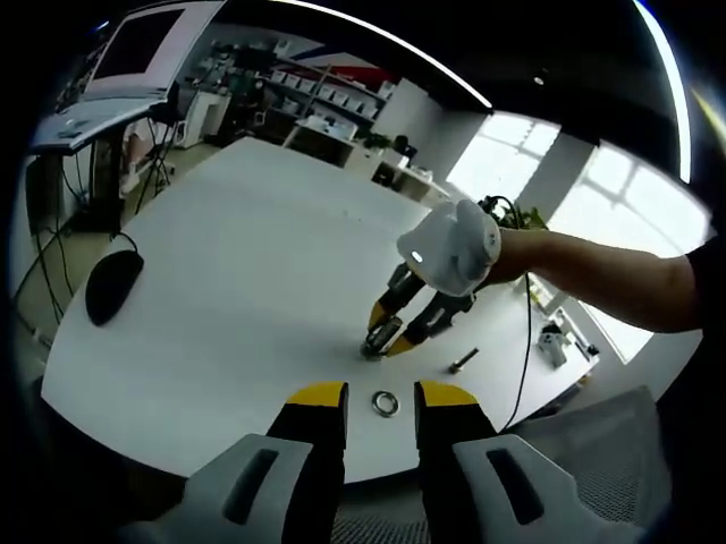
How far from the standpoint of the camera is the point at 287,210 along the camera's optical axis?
0.504 metres

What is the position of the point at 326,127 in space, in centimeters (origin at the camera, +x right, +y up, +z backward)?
(-65.0, 195.1, -266.0)

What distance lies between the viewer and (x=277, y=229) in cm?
42.5

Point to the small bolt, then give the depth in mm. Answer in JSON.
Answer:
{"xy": [462, 362], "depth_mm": 355}

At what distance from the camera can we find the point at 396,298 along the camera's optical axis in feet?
0.939

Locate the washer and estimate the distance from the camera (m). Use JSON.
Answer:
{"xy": [387, 402], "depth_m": 0.259}

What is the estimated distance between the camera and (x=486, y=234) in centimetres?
15.4

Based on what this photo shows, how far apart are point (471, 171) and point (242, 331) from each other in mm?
4618

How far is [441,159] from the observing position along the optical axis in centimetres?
468.2

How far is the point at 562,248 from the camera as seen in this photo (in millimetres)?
203

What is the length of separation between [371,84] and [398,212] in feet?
16.428

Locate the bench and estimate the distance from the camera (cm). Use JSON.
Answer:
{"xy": [248, 283], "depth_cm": 29.3}

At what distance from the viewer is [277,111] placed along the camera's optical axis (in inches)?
140.29

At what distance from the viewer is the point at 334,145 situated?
3.177 metres

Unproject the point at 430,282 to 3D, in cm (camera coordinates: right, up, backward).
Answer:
(4.3, -0.5, -18.7)

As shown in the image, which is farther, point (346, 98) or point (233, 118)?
point (346, 98)

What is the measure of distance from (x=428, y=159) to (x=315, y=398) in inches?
232.39

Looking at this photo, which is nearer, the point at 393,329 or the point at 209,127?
the point at 393,329

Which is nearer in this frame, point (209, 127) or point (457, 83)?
point (209, 127)

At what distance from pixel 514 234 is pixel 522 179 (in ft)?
12.198
